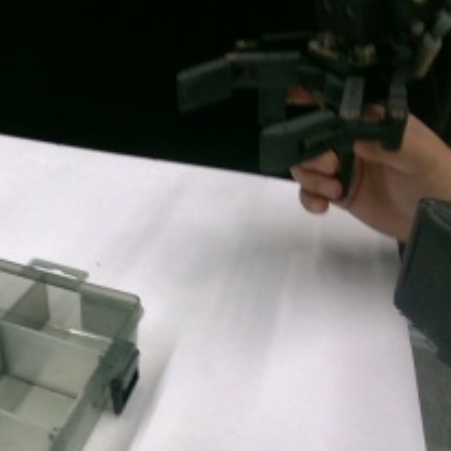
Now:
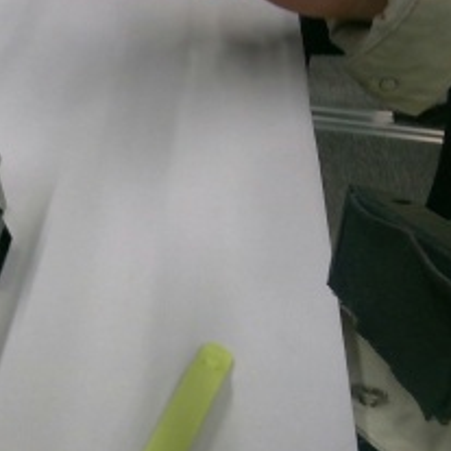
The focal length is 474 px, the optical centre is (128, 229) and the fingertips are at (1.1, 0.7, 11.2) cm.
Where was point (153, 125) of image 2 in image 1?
[262, 308]
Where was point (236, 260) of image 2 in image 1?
[330, 436]
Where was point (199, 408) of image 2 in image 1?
out of view
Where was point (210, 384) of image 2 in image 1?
out of view
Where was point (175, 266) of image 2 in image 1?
[274, 429]
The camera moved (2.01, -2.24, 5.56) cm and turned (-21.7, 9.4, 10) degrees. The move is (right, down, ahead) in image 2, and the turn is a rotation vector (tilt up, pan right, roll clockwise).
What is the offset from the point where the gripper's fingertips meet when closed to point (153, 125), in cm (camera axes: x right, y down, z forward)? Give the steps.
Match in image 1: (262, 308)
Lens distortion: small
With the camera's turn undone = (262, 308) rotated by (21.7, -9.4, -10) degrees = (178, 109)
Parallax in x = 178 - 153 = 25 px
Pixels from centre = 178 - 128 = 50 px
Depth = (focal length * move right - pixels from centre * move ahead) / parallax = (474 * 2.01 - 50 * 5.56) / 25 = (952.74 - 278) / 25 = 674.74 / 25 = 27.0 cm
Right of the camera = (x - centre x) * depth / focal length = (153 - 128) * 27.0 / 474 = 1.4 cm
Down from the camera = (y - centre y) * depth / focal length = (125 - 229) * 27.0 / 474 = -5.9 cm
From the fingertips = (right, down, depth) - fingertips = (1.4, -5.9, 27.0) - (1.1, 0.7, 11.2) = (0.3, -6.6, 15.8) cm
Would closing now pinch that exact spot? no
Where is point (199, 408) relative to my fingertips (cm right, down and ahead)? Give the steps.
Match in image 1: out of view, so can't triangulate
Estimated depth ≈ 17.0 cm
Right of the camera = (x - centre x) * depth / focal length = (199 - 128) * 17.0 / 474 = 2.5 cm
Down from the camera = (y - centre y) * depth / focal length = (408 - 229) * 17.0 / 474 = 6.4 cm
From the fingertips = (right, down, depth) - fingertips = (2.5, 6.4, 17.0) - (1.1, 0.7, 11.2) = (1.4, 5.7, 5.8) cm
Would closing now pinch that exact spot? no
